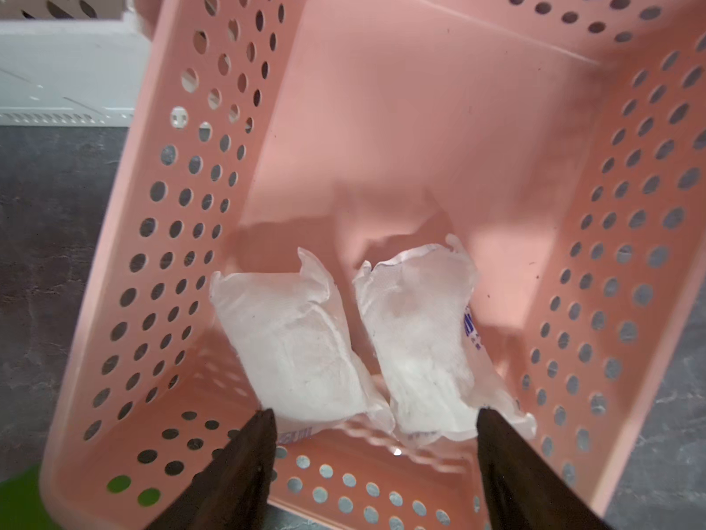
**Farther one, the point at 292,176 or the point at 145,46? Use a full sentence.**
Of the point at 292,176 and the point at 145,46, the camera is farther from the point at 292,176.

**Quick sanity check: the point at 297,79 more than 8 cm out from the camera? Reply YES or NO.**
YES.

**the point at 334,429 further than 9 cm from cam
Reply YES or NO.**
YES.

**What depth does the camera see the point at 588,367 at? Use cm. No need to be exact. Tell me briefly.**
The camera depth at the point at 588,367 is 13 cm.

